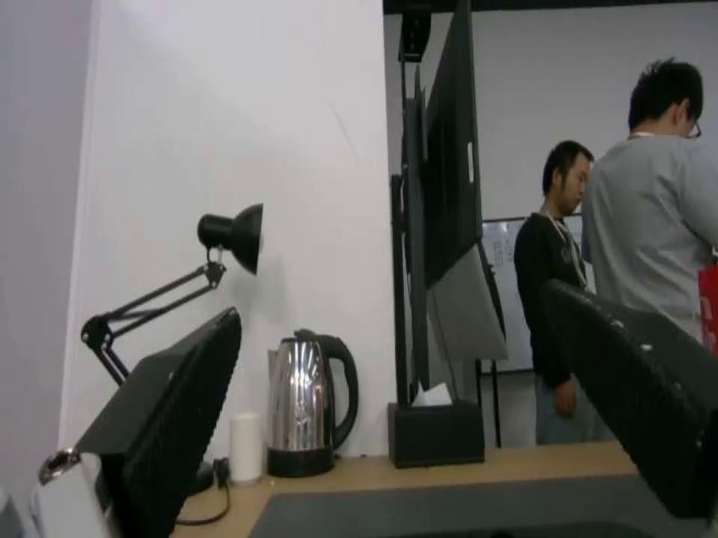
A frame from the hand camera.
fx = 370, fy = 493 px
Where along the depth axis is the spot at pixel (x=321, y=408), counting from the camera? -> The spot at pixel (x=321, y=408) has a depth from the camera of 825 millimeters.
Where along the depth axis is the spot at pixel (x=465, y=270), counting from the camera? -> The spot at pixel (x=465, y=270) has a depth from the camera of 1899 millimeters.
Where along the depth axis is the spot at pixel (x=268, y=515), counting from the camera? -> The spot at pixel (x=268, y=515) has a depth from the camera of 586 millimeters.
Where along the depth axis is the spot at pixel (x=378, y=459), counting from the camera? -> The spot at pixel (x=378, y=459) has a depth from the camera of 877 millimeters.
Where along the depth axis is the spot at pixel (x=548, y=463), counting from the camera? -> The spot at pixel (x=548, y=463) has a depth from the camera of 785 millimeters.
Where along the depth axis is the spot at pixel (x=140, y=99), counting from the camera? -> The spot at pixel (x=140, y=99) has a depth from the camera of 1025 millimeters.
